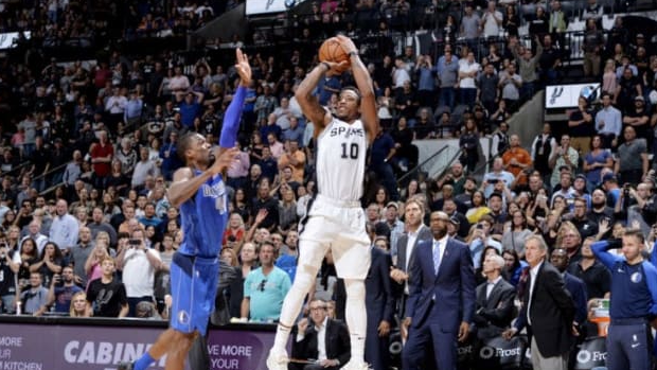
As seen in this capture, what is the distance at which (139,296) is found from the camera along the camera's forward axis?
49.5ft

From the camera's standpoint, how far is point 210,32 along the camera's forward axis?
2773 centimetres

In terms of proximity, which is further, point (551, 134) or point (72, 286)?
point (551, 134)

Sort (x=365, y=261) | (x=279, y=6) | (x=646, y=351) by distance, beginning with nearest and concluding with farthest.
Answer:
(x=365, y=261)
(x=646, y=351)
(x=279, y=6)

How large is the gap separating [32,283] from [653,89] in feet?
33.4

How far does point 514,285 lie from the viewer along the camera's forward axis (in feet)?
42.9

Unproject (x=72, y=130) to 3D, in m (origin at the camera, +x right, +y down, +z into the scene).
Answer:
(-5.87, -1.24, 25.51)

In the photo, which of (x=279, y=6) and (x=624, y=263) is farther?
(x=279, y=6)

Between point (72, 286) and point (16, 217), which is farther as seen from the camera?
point (16, 217)

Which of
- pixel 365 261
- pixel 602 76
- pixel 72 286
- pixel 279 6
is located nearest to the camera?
pixel 365 261

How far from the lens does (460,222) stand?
49.6 feet

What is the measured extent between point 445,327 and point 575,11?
12.1 m

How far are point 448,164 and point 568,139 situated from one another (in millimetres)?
2367

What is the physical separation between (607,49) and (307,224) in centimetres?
1245

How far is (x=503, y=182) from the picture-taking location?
16.3 m

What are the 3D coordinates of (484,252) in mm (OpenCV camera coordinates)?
(1833, 795, 13024)

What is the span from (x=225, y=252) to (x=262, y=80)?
923 cm

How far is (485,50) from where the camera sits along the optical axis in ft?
69.6

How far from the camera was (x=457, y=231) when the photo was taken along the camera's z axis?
14867 millimetres

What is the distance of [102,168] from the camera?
22422 millimetres

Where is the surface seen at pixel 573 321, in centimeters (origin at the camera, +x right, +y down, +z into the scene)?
(241, 135, 1093)

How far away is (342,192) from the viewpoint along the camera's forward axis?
28.2ft

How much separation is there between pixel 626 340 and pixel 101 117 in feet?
54.8
